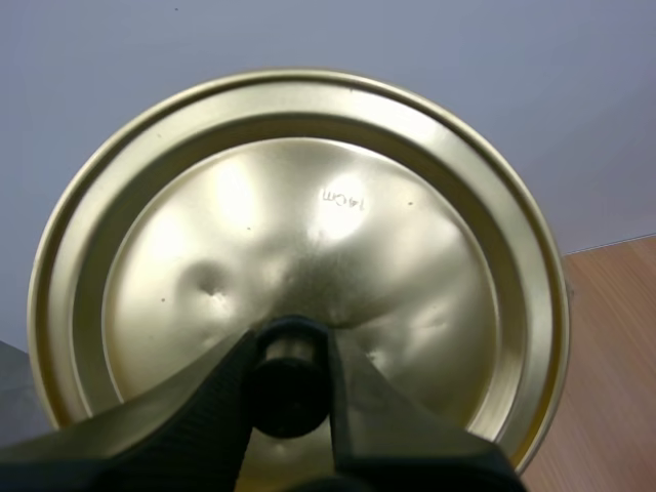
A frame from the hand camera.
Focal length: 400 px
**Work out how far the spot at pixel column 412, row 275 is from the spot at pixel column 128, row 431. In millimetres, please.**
104mm

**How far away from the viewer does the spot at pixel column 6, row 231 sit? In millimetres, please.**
327mm

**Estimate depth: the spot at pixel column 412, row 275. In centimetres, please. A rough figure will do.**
15cm

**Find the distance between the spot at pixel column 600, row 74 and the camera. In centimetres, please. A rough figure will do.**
32cm

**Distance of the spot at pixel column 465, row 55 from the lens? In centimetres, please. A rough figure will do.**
28cm

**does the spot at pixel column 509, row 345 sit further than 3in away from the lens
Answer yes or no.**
Yes

